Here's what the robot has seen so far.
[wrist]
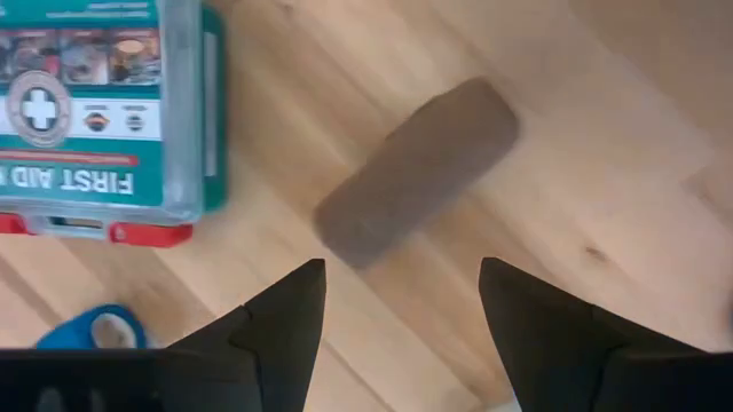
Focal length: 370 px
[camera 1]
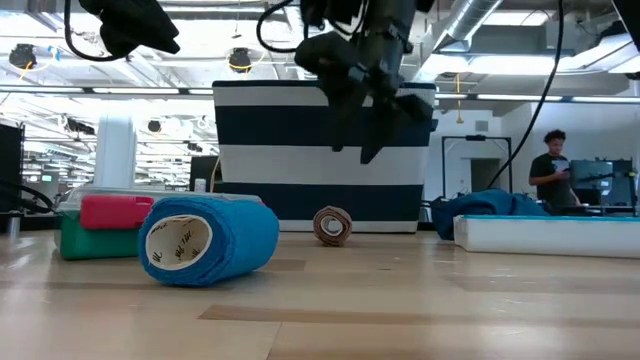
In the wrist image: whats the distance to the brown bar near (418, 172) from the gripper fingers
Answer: approx. 8.4 cm
